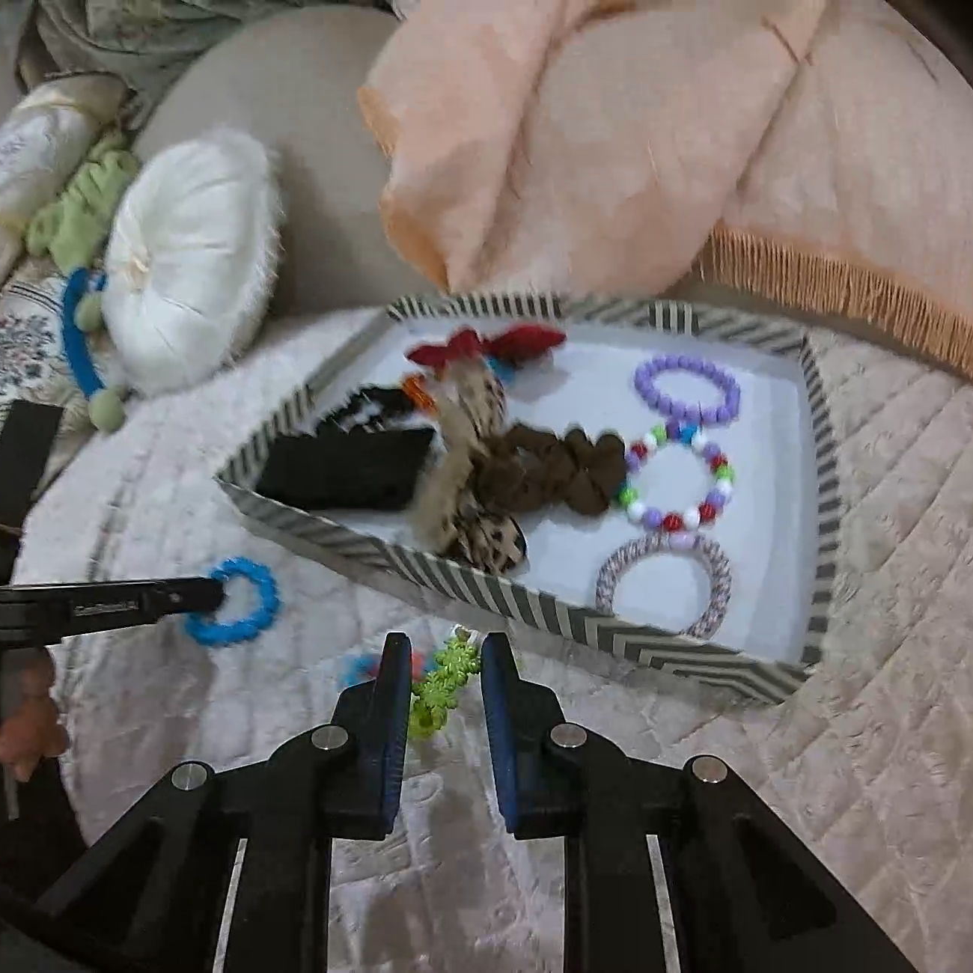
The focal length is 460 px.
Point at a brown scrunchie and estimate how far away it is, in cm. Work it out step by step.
Pixel: (530, 471)
Endpoints: (479, 465), (625, 476)
Size in the image = sqrt((625 - 479)^2 + (476 - 465)^2) = 146 px
True size ≈ 6.9 cm
Depth = focal length * true size / size in the image = 460 * 6.9 / 146 = 21.7 cm
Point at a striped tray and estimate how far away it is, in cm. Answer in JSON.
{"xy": [763, 680], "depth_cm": 12.1}
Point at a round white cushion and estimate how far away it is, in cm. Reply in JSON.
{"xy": [193, 245], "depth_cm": 40.5}
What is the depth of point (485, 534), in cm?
20.6
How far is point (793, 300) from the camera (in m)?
0.247
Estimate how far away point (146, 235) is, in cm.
42.9
